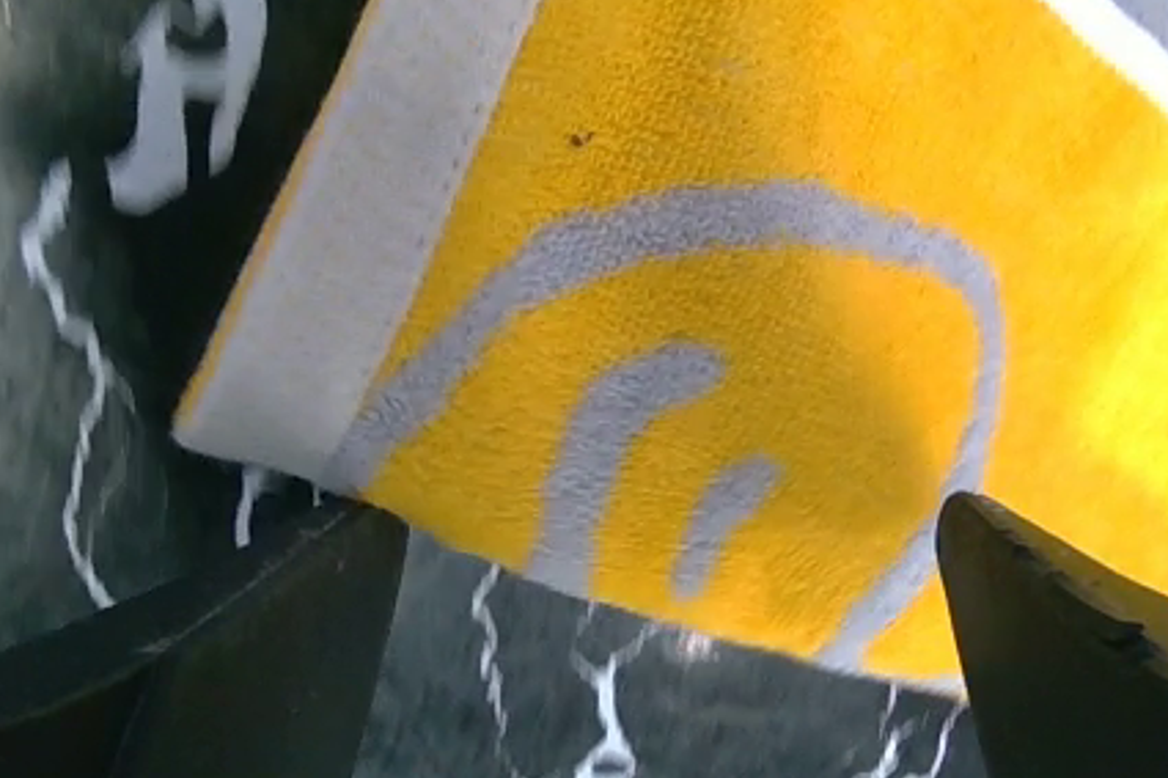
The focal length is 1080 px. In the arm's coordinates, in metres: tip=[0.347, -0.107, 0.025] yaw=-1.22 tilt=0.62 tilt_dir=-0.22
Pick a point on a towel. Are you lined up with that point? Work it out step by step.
Towel: at (806, 155)
Spot straight below the gripper: (646, 501)
Gap right in the picture ≈ 0.022 m
Gap up in the picture ≈ 0.049 m
Picture right, in the arm's axes = (cos(yaw), sin(yaw)) = (cos(-1.22), sin(-1.22)) = (0.344, -0.939)
Picture up, in the arm's axes = (-sin(yaw), cos(yaw)) = (0.939, 0.344)
Move = gap right · picture right + gap up · picture up = 0.022 · (0.344, -0.939) + 0.049 · (0.939, 0.344) = (0.054, -0.004) m
Target = tip + move = (0.347, -0.107) + (0.054, -0.004) = (0.401, -0.111) m
Distance to move = √(0.054² + (-0.004)²) = 0.054 m
Lined up (within 0.02 m)? 0.054 ≥ 0.02, so no
